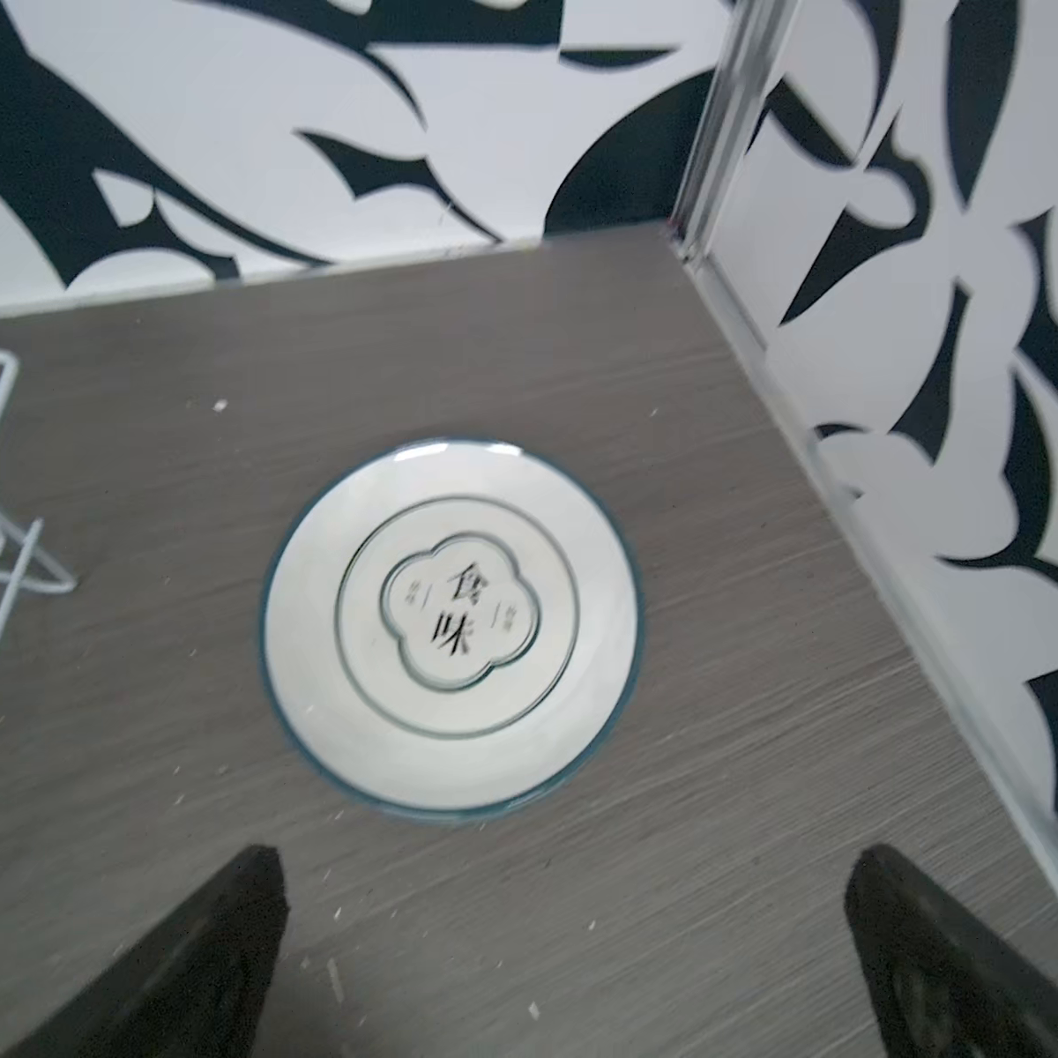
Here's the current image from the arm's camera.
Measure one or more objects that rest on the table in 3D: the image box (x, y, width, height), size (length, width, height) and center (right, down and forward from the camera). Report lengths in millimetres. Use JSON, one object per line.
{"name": "white plate", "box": [259, 440, 383, 378], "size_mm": [193, 188, 46], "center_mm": [-36, 50, 337]}

